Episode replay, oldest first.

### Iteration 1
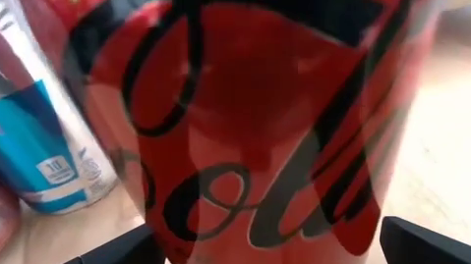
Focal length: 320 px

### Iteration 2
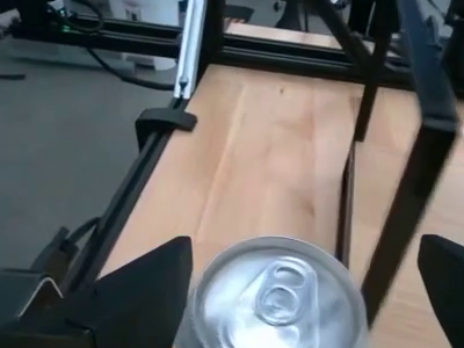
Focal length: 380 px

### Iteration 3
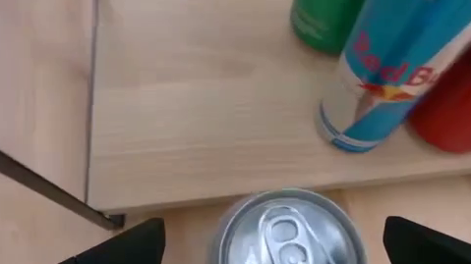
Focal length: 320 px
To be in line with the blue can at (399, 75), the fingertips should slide six centimetres to the right.
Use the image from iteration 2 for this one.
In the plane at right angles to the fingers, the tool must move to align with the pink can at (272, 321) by one centimetre to the left and two centimetres down.
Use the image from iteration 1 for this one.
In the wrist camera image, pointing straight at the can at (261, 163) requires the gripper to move up.
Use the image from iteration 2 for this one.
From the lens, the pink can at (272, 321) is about eleven centimetres away.
